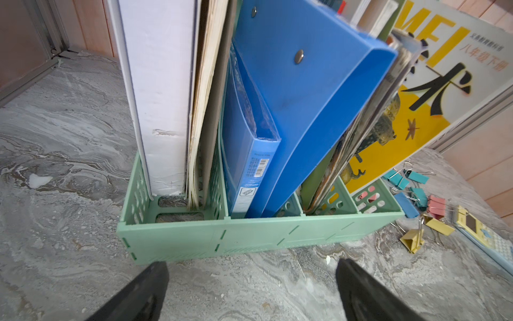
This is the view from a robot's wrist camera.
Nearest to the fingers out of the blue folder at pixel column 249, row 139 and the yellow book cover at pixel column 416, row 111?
The blue folder
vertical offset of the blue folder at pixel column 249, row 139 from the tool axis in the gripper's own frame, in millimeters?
48 mm up
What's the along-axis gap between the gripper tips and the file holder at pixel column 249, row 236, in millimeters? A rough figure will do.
74 mm
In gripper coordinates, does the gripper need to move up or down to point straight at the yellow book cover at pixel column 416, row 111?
Up
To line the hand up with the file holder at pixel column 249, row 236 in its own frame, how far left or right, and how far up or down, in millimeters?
2 mm left, 61 mm down
